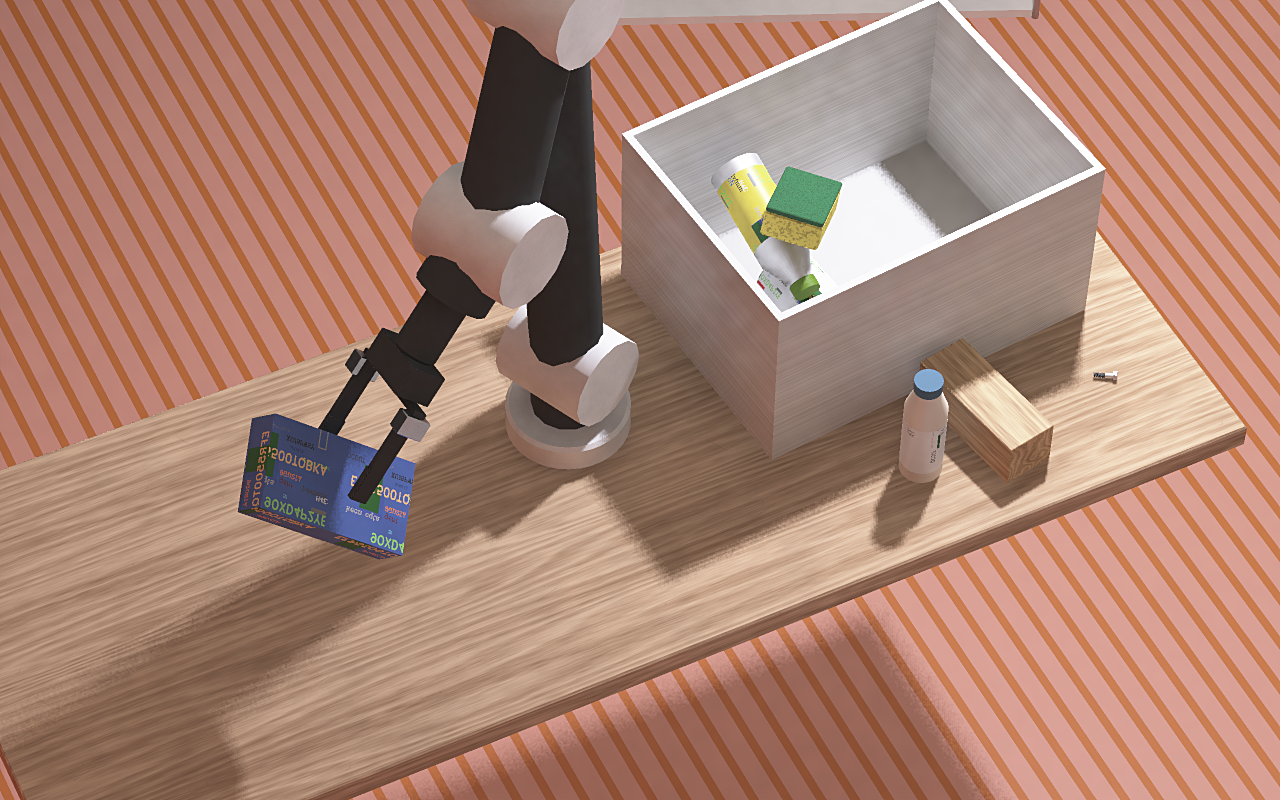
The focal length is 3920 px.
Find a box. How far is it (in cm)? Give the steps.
Pixel: (319, 484)
Edges: (310, 536), (343, 438)
Size in the image = sqrt((343 - 310)^2 + (536 - 438)^2) = 103 px
Real size ≈ 10.0 cm
Depth = focal length * real size / size in the image = 3920 * 10.0 / 103 = 380.6 cm
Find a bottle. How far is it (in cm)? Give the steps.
Pixel: (748, 210)
Edges: (730, 161), (809, 296)
Size in the image = sqrt((809 - 730)^2 + (296 - 161)^2) = 156 px
Real size ≈ 16.7 cm
Depth = focal length * real size / size in the image = 3920 * 16.7 / 156 = 419.6 cm
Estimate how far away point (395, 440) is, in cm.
367.5
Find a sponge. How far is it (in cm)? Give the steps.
Pixel: (801, 208)
Edges: (770, 198), (831, 217)
Size in the image = sqrt((831 - 770)^2 + (217 - 198)^2) = 64 px
Real size ≈ 6.5 cm
Depth = focal length * real size / size in the image = 3920 * 6.5 / 64 = 398.1 cm
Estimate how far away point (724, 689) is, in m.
4.945
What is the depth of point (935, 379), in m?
3.957
